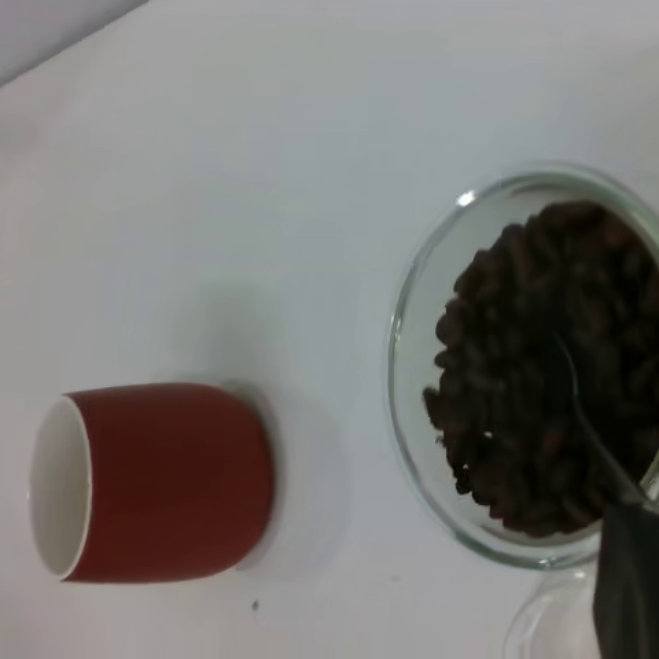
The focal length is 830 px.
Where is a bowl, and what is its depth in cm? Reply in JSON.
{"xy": [485, 209], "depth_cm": 19.3}
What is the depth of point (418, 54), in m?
0.327
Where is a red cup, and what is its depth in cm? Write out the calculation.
Pixel: (153, 474)
Endpoints: (30, 490), (273, 476)
Span in pixels = √((273 − 30)² + (490 − 476)²) = 243 px
Real span ≈ 11.0 cm
Depth = focal length × real span / span in pixels = 830 × 11.0 / 243 = 37.6 cm
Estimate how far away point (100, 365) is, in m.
0.551
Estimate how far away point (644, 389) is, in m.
0.161
